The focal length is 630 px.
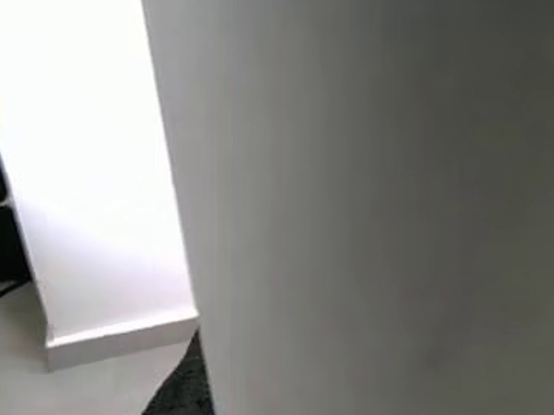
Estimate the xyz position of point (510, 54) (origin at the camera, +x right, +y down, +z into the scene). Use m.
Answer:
(0.017, -0.011, 0.045)

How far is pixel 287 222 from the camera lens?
0.174 ft

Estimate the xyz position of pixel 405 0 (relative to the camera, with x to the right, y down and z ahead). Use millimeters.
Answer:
(9, -15, 45)

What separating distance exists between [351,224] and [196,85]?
0.059 feet

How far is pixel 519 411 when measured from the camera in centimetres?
5.2

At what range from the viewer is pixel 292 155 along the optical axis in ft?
0.169

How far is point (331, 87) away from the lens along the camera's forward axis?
0.160 ft

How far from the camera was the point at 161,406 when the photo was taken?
77 millimetres

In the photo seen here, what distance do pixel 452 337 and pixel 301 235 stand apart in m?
0.015

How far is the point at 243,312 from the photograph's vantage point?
5.9 centimetres

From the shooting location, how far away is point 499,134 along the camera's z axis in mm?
46

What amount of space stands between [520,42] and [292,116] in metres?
0.018

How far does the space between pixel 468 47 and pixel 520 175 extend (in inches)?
0.42

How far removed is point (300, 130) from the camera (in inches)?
2.00

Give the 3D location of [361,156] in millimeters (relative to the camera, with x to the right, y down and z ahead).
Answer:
(7, -4, 49)

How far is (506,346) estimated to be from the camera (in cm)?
5.0

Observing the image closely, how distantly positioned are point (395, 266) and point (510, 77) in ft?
0.056
